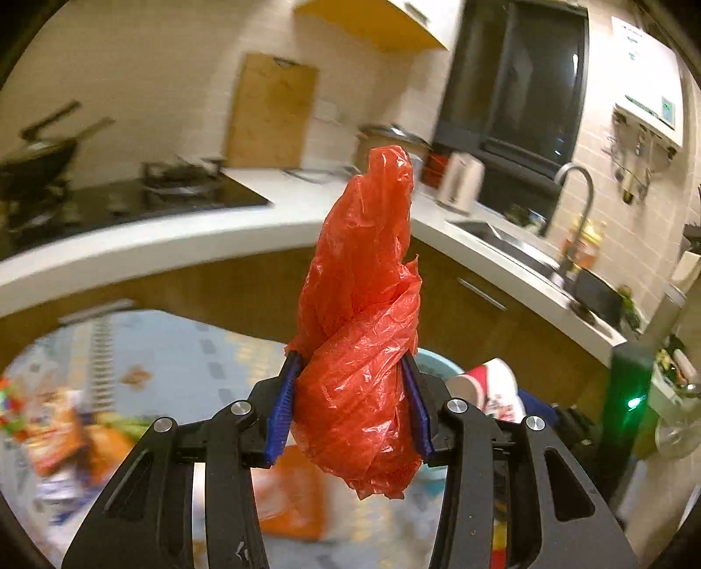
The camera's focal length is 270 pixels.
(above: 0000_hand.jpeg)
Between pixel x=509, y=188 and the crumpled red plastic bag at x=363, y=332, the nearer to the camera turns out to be the crumpled red plastic bag at x=363, y=332.
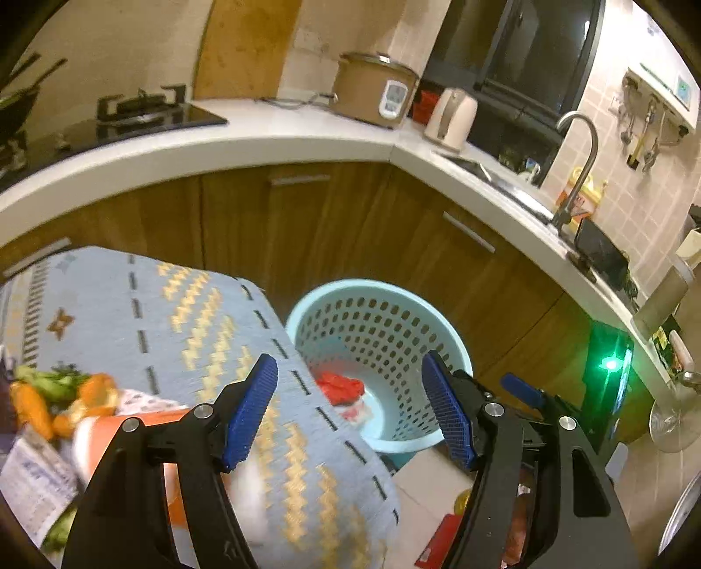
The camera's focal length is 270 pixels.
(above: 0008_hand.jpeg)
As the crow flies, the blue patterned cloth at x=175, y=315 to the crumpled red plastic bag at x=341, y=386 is 355 millimetres.
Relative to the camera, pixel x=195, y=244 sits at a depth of 410 millimetres.
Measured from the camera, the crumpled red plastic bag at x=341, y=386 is 493 millimetres away.
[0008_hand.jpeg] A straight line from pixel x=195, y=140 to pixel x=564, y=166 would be 1115 millimetres long.
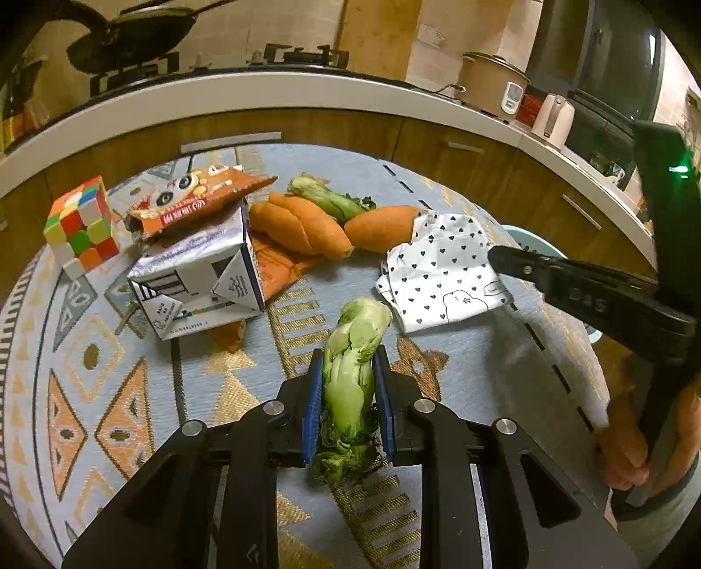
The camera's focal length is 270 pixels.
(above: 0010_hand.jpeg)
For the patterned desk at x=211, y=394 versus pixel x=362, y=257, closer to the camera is the patterned desk at x=211, y=394.
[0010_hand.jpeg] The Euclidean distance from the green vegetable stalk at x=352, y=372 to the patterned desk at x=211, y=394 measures 73 millimetres.
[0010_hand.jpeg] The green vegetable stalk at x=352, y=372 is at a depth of 103 millimetres.
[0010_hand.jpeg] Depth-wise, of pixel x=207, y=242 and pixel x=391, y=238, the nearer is pixel x=207, y=242.
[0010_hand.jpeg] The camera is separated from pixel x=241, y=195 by 115 millimetres.
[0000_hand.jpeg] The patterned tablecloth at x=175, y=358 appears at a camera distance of 273 millimetres.
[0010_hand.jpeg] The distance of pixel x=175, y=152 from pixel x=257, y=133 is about 116 millimetres.
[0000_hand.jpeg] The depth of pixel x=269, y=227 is 435 millimetres.
